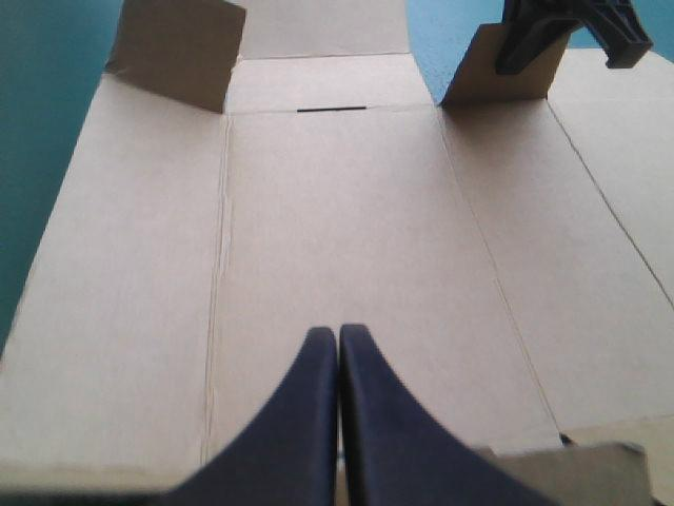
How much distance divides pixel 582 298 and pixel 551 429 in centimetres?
9.5

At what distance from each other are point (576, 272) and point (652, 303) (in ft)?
0.152

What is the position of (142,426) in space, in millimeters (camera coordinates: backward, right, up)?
(-275, -100, -104)

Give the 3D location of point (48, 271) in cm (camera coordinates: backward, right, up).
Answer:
(-33.6, -18.2, -2.8)

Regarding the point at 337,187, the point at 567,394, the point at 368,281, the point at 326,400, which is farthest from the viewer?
the point at 337,187

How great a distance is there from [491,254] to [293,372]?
28.8 centimetres

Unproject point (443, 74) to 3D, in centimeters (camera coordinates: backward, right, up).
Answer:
(-52.0, 11.0, 15.2)

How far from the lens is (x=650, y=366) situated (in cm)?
29.8

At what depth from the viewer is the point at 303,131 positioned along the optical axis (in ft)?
1.476

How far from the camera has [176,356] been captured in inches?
11.95

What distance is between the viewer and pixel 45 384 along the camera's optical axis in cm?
28.7

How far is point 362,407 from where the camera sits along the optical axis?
8.2 cm

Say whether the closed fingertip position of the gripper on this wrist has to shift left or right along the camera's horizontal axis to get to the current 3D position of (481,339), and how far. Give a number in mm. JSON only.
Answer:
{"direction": "right", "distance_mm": 85}

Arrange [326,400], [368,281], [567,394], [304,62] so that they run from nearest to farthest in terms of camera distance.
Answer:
1. [326,400]
2. [567,394]
3. [368,281]
4. [304,62]

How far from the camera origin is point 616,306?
0.328 metres

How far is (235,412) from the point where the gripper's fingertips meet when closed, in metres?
0.181

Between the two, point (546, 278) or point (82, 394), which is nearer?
point (82, 394)

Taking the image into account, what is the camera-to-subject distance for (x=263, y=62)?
52.4cm

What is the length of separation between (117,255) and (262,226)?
0.099 m

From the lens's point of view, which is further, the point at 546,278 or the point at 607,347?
the point at 546,278

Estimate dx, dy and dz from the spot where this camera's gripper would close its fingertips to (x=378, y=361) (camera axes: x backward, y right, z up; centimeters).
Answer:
(2.3, 0.7, 0.6)

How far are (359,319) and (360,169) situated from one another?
14.4 centimetres

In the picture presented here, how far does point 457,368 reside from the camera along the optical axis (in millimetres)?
296

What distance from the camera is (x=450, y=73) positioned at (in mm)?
523

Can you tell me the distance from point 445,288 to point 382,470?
0.282 meters

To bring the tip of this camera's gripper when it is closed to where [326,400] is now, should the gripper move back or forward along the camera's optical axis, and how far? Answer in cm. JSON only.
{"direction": "back", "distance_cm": 3.5}

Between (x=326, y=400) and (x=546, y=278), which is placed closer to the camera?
(x=326, y=400)
